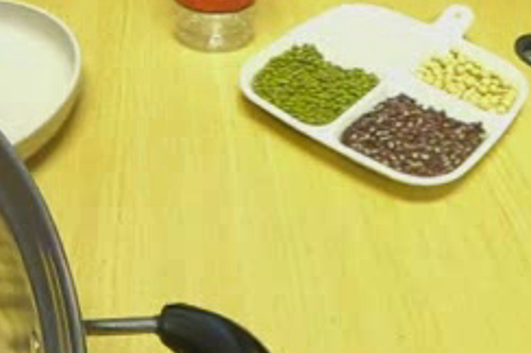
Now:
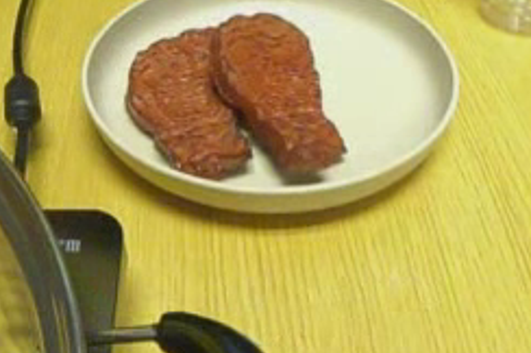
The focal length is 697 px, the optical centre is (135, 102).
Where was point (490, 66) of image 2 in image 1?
[155, 80]
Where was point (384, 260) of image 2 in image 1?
out of view
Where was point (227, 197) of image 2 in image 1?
out of view
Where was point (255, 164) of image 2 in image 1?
out of view
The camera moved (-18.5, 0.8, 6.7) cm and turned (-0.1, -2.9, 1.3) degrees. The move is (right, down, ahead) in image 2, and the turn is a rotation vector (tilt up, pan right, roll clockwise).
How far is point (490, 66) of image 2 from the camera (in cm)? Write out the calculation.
Same point in image 1: (155, 80)
Lens distortion: too large to triangulate
Depth by eye ≈ 39.7 cm
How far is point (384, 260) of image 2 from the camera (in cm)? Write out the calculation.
Same point in image 1: out of view, so can't triangulate
Depth by eye ≈ 29.1 cm
